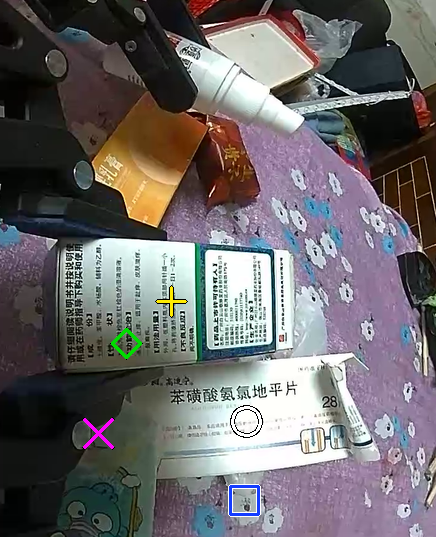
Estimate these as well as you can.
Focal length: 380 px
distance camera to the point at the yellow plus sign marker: 0.103 m
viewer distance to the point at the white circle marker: 0.155 m
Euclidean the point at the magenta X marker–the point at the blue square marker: 0.113 m
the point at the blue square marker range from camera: 0.189 m
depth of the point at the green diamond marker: 0.095 m
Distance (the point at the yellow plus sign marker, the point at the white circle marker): 0.082 m
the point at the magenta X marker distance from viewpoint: 0.126 m
